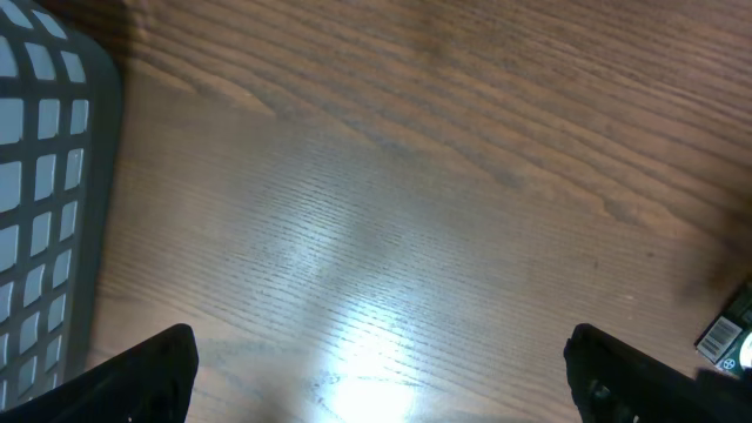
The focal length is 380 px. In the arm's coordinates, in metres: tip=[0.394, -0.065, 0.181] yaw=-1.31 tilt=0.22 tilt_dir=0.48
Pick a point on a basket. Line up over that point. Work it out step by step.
Basket: pixel (34, 176)
Where the gripper would land: (391, 196)
Offset right in the image ≈ -0.195 m
Offset up in the image ≈ 0.023 m
Image right, in the arm's axes = (cos(yaw), sin(yaw)) = (cos(-1.31), sin(-1.31)) = (0.258, -0.966)
Image up, in the arm's axes = (-sin(yaw), cos(yaw)) = (0.966, 0.258)
Move = offset right · image right + offset up · image up = -0.195 · (0.258, -0.966) + 0.023 · (0.966, 0.258) = (-0.028, 0.194) m
Goal = tip + move = (0.394, -0.065) + (-0.028, 0.194) = (0.366, 0.129) m
Length of the move = √((-0.028)² + 0.194²) = 0.196 m
Lined up before moving (within 0.02 m)? 0.196 ≥ 0.02, so no
